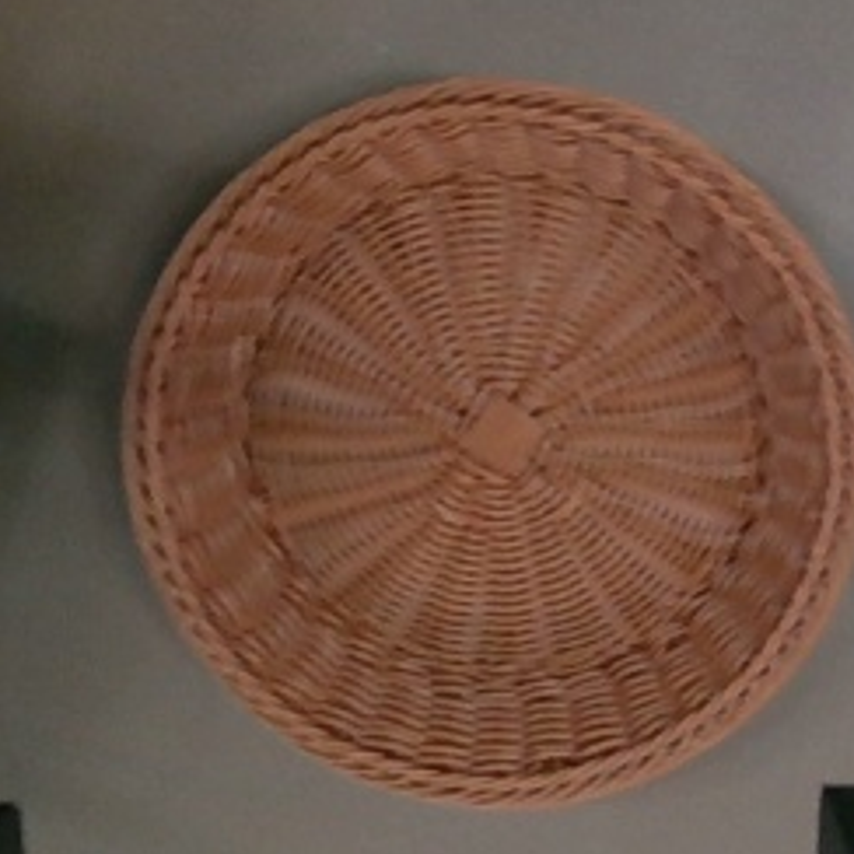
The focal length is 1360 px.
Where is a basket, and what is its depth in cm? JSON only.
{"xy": [498, 435], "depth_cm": 57.0}
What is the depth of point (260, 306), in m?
0.56
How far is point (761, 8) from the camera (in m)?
0.56
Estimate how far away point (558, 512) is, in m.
0.57
